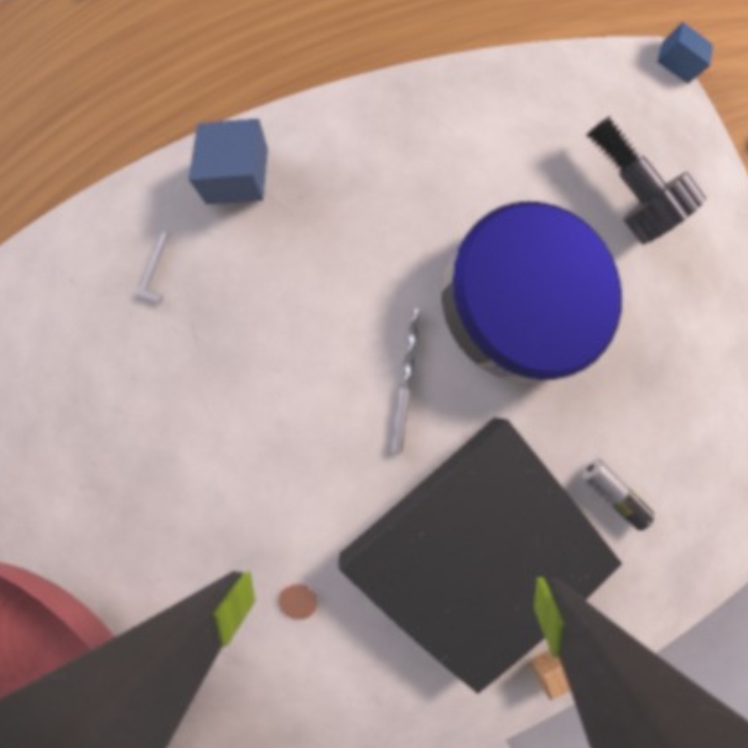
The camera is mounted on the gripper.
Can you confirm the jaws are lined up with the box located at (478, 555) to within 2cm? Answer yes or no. No
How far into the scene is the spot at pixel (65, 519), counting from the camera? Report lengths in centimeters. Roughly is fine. 19
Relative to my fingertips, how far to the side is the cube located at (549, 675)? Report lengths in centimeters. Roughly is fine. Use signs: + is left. -7
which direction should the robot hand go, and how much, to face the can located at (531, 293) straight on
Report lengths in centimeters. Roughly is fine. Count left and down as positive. [-5, -8]
